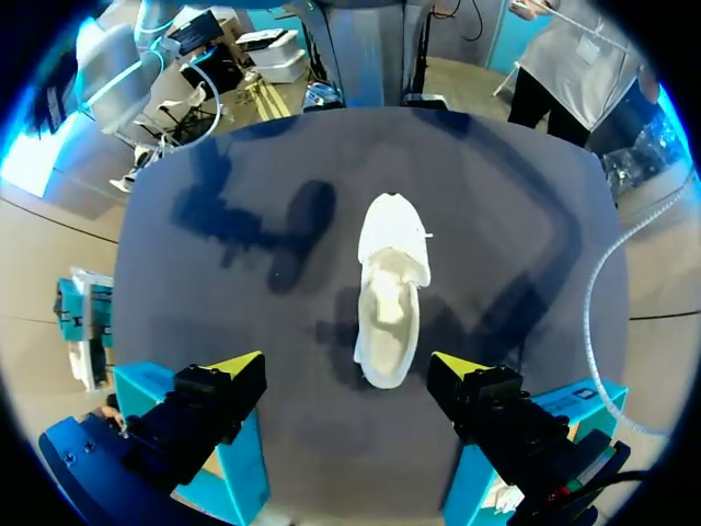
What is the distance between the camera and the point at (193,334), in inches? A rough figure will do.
16 inches, roughly.
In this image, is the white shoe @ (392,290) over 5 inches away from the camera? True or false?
true
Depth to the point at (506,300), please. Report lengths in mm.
I'd estimate 343 millimetres.
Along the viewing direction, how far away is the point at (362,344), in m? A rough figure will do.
It's 0.29 metres away.
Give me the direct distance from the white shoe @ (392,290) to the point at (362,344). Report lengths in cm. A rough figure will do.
~8 centimetres
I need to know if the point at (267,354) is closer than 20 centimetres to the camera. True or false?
false
